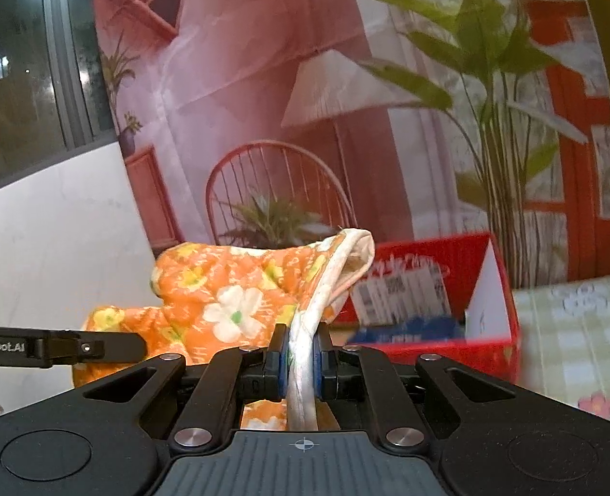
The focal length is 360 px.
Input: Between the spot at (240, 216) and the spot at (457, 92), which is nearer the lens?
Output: The spot at (457, 92).
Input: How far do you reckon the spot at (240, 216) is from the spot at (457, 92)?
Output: About 22.1 inches.
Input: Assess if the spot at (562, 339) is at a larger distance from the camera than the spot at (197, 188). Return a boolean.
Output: False
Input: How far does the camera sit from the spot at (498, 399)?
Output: About 2.7 inches.
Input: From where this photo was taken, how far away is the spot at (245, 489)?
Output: About 1.7 inches.
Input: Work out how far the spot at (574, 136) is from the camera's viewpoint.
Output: About 16.7 inches.
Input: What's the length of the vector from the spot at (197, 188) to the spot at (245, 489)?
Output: About 36.1 inches.
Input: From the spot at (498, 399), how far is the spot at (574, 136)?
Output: About 22.0 inches.
